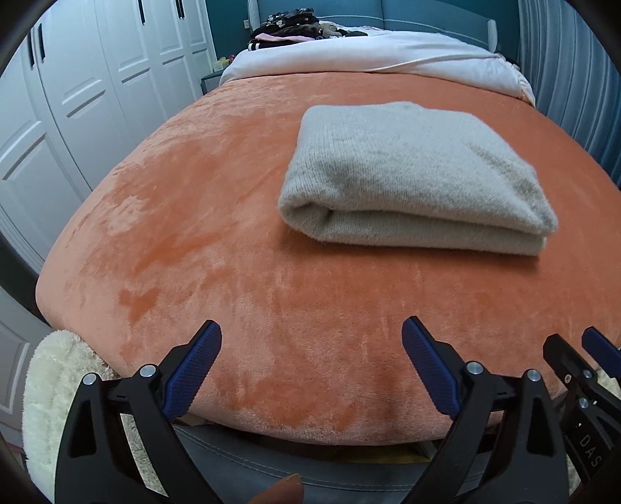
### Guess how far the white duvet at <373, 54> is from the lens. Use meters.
Approximately 0.679m.

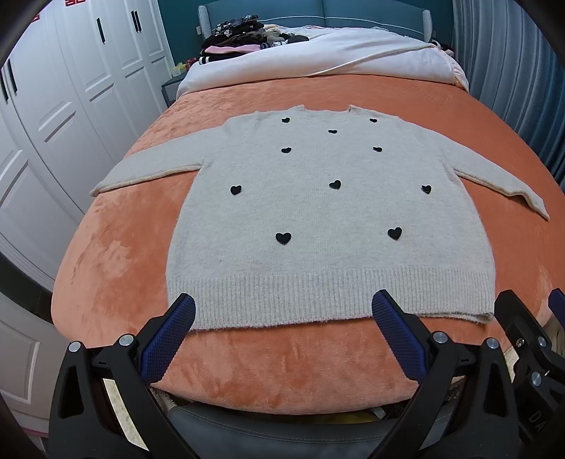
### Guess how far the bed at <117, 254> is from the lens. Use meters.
Approximately 0.292m.

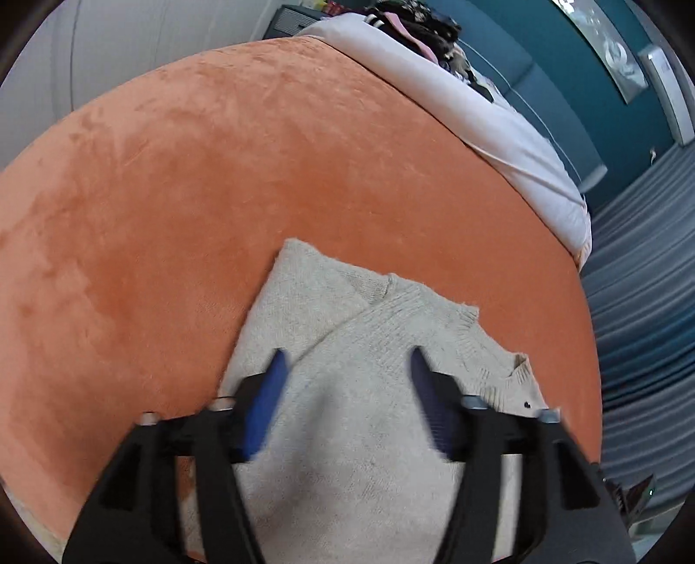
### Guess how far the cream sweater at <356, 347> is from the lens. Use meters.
Approximately 0.198m.

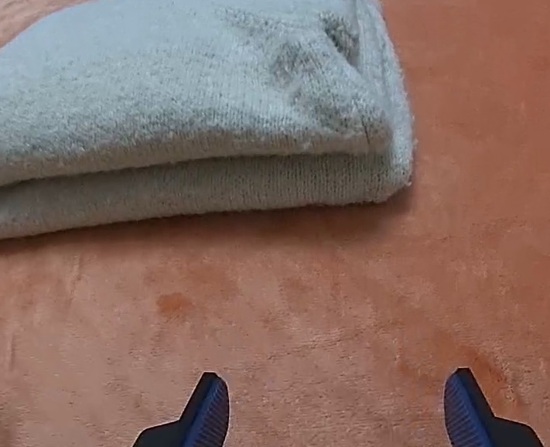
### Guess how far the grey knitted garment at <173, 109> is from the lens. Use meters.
Approximately 0.181m.

